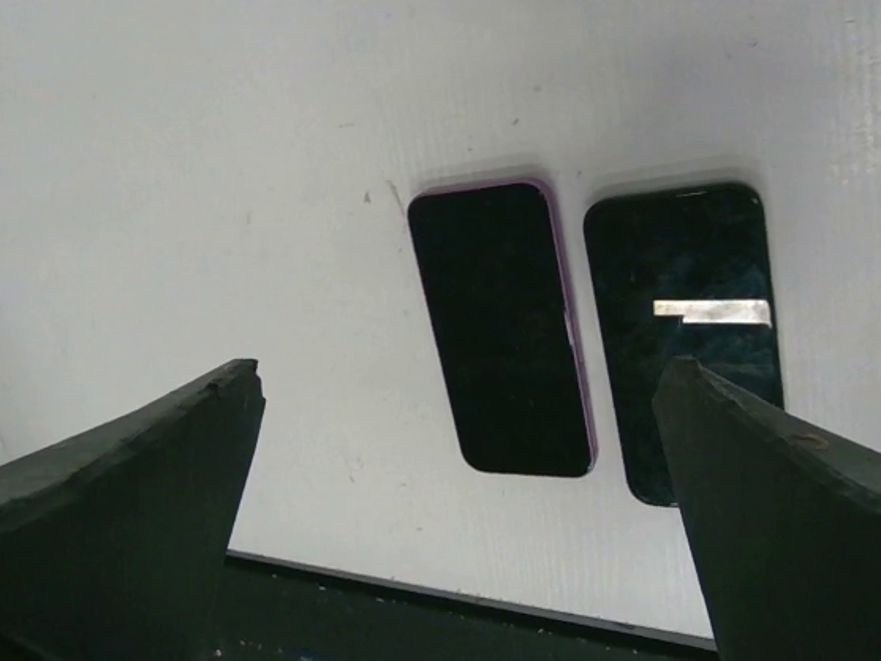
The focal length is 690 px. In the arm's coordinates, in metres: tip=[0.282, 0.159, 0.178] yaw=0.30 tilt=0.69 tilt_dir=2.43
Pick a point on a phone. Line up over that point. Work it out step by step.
Phone: at (484, 234)
Spot straight below the gripper: (616, 225)
Offset right in the image: about -0.058 m
Offset up in the image: about -0.009 m
Image right, in the arm's axes = (cos(yaw), sin(yaw)) = (cos(0.30), sin(0.30)) = (0.955, 0.296)
Image up, in the arm's axes = (-sin(yaw), cos(yaw)) = (-0.296, 0.955)
Move = offset right * image right + offset up * image up = -0.058 * (0.955, 0.296) + (-0.009) * (-0.296, 0.955) = (-0.053, -0.026) m
Goal = tip + move = (0.282, 0.159) + (-0.053, -0.026) = (0.229, 0.133) m
Length of the move = sqrt((-0.053)^2 + (-0.026)^2) = 0.059 m
Already lined up (within 0.02 m)? 0.059 >= 0.02, so no
